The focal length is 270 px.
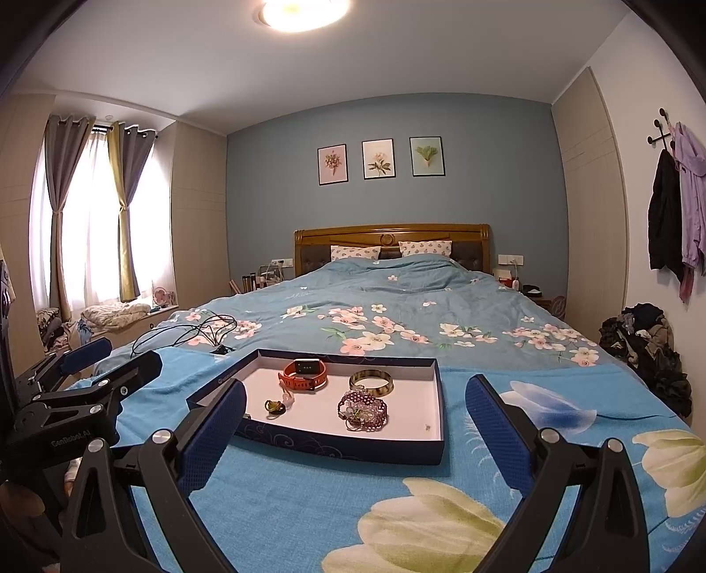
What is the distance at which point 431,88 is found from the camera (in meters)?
1.880

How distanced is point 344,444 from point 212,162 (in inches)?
127.38

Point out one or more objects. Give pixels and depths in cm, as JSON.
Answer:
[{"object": "tray", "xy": [326, 445], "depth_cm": 23.5}]

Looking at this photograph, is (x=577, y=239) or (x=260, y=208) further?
(x=260, y=208)

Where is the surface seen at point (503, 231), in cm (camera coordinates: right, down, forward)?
(134.6, -66.9, 211.7)

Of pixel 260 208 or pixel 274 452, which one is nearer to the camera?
pixel 274 452

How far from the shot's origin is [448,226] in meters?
2.178

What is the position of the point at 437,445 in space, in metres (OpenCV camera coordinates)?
(0.074, 0.125, 0.210)

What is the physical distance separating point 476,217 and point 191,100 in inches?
112.25

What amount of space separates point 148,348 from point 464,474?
3.313 feet

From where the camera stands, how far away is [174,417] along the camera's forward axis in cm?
28.1

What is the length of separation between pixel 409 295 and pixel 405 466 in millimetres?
1220

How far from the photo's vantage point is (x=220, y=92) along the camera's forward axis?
1.631 metres

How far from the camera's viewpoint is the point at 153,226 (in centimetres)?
209.6

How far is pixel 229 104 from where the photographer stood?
6.175 ft

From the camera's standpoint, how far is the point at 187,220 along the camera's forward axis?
2.255 metres

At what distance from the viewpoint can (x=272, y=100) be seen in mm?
1996
